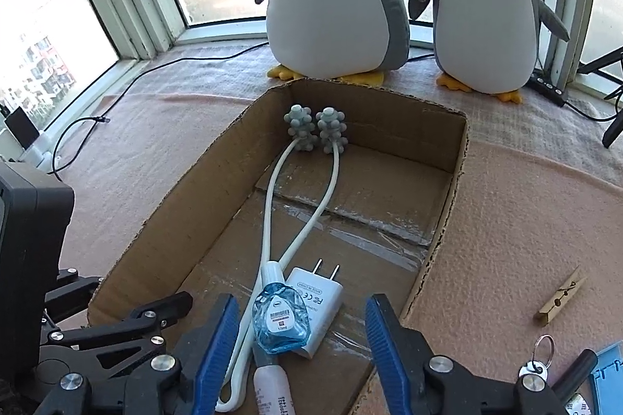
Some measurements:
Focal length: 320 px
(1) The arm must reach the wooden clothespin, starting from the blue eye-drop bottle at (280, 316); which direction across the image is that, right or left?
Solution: right
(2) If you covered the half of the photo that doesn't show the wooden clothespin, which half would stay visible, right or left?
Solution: right
